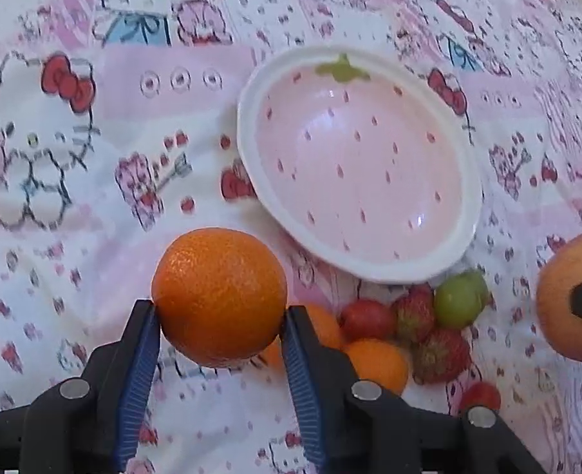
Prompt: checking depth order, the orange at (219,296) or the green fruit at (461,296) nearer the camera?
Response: orange

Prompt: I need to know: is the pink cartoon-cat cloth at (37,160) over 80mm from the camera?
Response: Yep.

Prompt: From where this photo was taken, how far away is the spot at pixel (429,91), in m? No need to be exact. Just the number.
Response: 0.32

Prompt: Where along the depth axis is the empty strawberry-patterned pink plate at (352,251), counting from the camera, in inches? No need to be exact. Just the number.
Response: 10

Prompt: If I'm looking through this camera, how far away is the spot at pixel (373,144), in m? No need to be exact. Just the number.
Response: 0.31

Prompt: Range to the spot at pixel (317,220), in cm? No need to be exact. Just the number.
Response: 26

